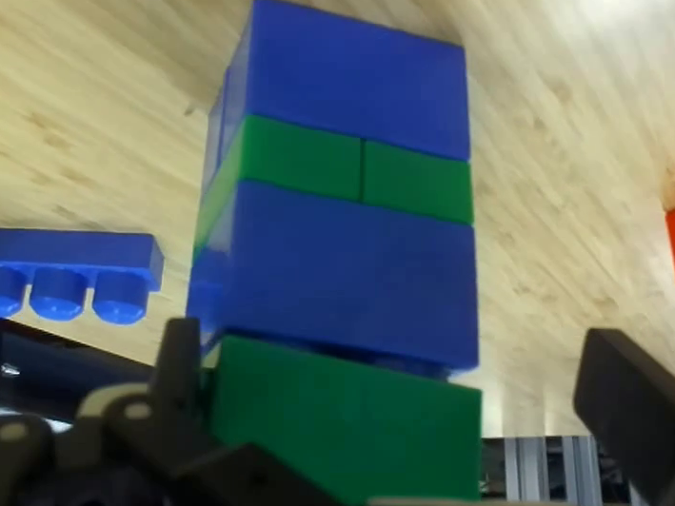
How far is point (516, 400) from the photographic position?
60.8 cm

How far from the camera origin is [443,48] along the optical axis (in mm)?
203

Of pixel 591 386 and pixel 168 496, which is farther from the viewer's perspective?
pixel 591 386

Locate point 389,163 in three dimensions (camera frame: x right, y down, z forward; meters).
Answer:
(0.013, -0.023, 0.179)

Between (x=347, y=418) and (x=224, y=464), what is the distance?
0.200ft

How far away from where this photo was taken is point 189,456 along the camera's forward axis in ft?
0.321

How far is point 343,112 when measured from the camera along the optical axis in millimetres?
181

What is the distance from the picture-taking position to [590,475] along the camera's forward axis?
102.9 cm

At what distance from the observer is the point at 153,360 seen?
542 mm

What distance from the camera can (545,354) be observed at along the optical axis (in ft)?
1.581

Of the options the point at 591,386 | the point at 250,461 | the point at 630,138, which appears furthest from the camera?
the point at 630,138

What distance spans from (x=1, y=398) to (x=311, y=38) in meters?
0.525

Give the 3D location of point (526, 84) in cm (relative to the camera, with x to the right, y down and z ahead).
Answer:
(5.8, -5.2, 22.3)

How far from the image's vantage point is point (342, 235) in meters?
0.166

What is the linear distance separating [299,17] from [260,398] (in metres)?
0.104

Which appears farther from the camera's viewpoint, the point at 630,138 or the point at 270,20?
the point at 630,138

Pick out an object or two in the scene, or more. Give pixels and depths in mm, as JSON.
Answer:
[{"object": "top green brick", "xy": [354, 422], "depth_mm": 151}]

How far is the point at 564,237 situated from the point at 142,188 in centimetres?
18.5
